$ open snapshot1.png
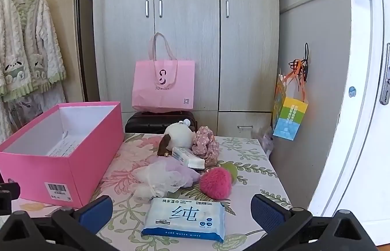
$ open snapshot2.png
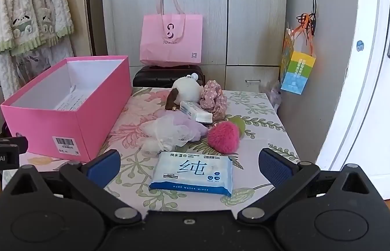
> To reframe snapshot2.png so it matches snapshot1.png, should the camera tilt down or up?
Up.
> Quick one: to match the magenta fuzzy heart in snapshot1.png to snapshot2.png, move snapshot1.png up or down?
Up.
